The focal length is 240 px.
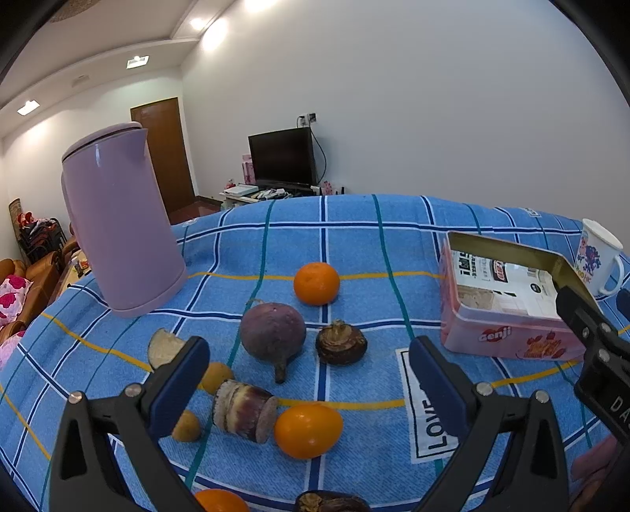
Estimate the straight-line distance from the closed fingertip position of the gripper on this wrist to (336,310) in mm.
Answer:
111

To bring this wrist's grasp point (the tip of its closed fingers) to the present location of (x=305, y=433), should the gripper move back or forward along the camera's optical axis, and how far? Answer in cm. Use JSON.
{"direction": "back", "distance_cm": 1.9}

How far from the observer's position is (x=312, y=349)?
0.195 m

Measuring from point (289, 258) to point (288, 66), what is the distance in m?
1.976

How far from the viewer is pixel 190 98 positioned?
2.796 meters

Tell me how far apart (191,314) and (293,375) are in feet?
0.462

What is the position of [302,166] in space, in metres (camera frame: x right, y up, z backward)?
(-0.042, 0.763, -1.665)

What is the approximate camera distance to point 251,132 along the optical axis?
2.107m

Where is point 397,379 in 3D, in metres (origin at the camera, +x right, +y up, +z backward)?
(0.066, -0.082, -0.158)

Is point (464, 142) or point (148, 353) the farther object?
point (464, 142)

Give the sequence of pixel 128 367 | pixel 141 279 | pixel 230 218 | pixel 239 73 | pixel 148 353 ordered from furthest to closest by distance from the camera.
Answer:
pixel 239 73 > pixel 230 218 > pixel 141 279 > pixel 128 367 > pixel 148 353

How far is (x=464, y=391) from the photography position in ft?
0.198

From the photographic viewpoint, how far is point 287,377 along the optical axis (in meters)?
0.175

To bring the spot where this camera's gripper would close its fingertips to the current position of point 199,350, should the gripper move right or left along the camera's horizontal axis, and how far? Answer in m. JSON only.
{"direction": "left", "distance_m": 0.048}

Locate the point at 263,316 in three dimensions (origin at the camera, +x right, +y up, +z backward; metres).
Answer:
(-0.033, -0.034, -0.171)

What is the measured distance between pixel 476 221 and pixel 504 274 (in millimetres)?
96

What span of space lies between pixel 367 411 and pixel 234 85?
2907 mm

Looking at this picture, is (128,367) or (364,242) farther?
(364,242)

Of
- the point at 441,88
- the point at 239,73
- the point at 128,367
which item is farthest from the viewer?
the point at 239,73

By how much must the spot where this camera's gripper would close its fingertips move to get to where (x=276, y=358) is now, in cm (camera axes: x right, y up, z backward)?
(-2.3, -3.1, -3.9)

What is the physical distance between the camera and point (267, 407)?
0.126m

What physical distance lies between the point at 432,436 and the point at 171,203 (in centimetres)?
455.1

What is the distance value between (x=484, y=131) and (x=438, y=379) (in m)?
1.327

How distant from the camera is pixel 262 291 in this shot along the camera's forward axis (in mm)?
272

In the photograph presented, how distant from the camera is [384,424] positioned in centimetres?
12.9

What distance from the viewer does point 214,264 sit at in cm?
32.9

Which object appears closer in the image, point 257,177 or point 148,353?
point 148,353
